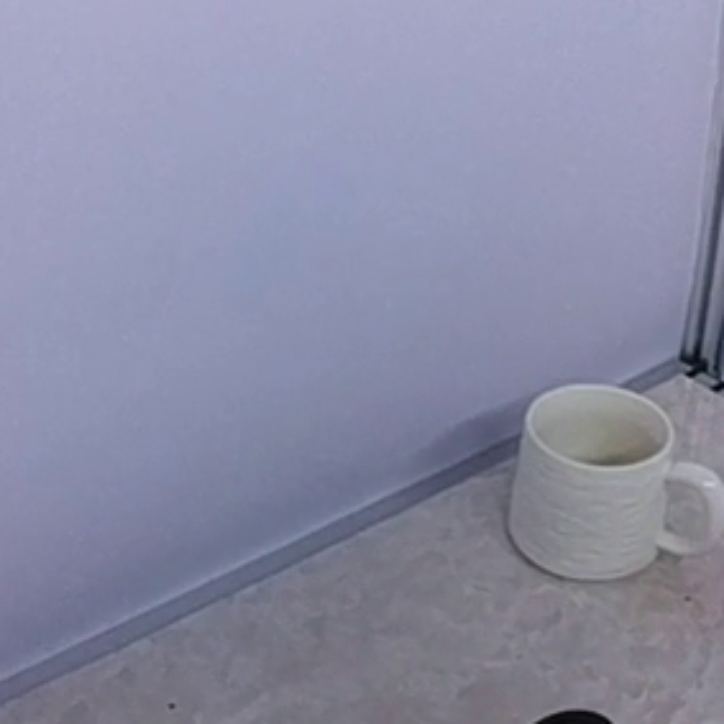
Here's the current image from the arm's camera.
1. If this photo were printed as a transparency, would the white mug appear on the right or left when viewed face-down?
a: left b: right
a
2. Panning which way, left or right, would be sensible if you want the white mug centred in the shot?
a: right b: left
a
